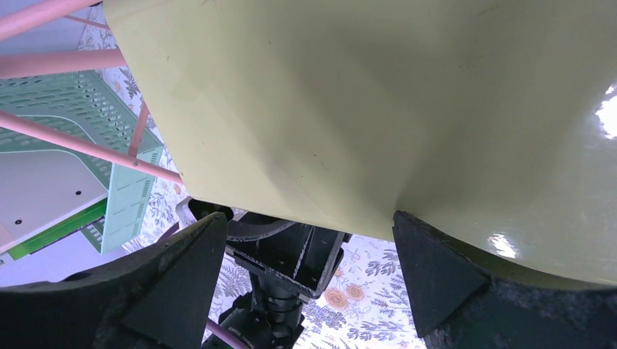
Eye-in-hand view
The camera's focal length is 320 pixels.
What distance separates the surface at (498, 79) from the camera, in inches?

approximately 4.1 inches

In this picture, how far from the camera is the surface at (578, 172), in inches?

approximately 4.1 inches

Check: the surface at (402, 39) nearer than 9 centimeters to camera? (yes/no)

no

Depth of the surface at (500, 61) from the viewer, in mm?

approximately 101 millimeters

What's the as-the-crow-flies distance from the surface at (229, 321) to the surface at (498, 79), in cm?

approximately 28.3 centimeters

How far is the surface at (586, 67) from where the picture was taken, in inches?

approximately 3.6 inches

